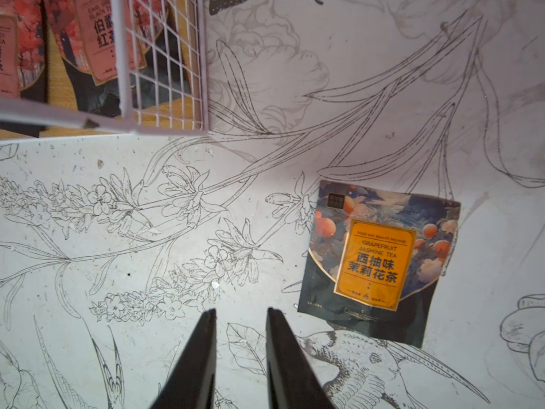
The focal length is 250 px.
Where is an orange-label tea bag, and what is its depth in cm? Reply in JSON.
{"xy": [379, 247], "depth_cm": 15.3}
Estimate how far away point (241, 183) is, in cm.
16.8
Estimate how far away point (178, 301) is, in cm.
19.4
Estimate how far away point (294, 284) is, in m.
0.173
